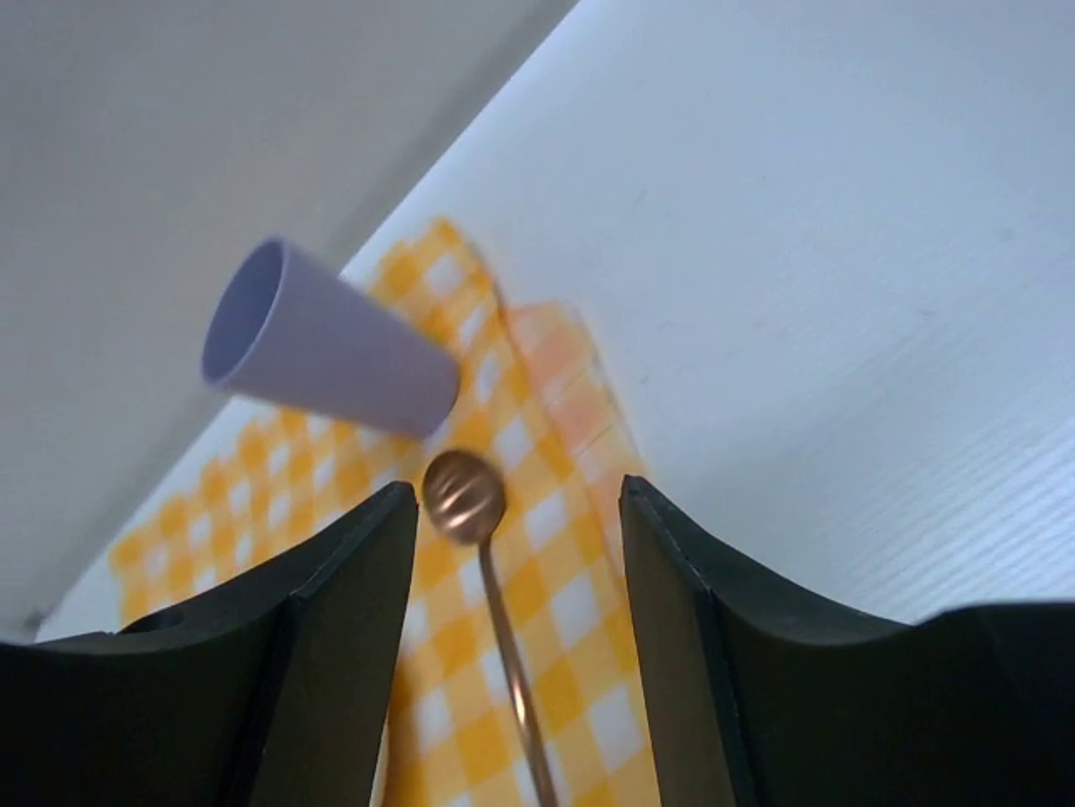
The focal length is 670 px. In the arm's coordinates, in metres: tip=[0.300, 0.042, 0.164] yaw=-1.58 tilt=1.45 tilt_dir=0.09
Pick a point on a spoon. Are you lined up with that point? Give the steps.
Spoon: at (462, 491)
Where the gripper would land, going straight down: (777, 609)
Offset right in the picture ≈ -0.147 m
Offset up in the picture ≈ 0.082 m
Picture right, in the arm's axes = (cos(yaw), sin(yaw)) = (cos(-1.58), sin(-1.58)) = (-0.009, -1.000)
Picture up, in the arm's axes = (-sin(yaw), cos(yaw)) = (1.000, -0.009)
Move = offset right · picture right + offset up · picture up = -0.147 · (-0.009, -1.000) + 0.082 · (1.000, -0.009) = (0.083, 0.146) m
New position = tip + move = (0.300, 0.042) + (0.083, 0.146) = (0.383, 0.188) m
Distance to move = √(0.083² + 0.146²) = 0.168 m
Lined up (within 0.02 m)? 0.168 ≥ 0.02, so no
